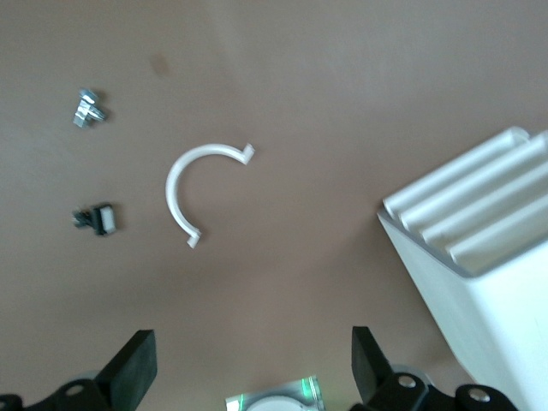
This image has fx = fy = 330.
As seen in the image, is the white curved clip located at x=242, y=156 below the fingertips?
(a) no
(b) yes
a
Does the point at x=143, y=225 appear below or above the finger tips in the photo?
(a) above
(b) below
a
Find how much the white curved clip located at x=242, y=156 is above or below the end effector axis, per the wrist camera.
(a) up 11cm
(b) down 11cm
a
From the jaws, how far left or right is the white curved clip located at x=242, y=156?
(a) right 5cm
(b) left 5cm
b
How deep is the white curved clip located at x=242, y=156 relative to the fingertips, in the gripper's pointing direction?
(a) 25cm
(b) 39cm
b
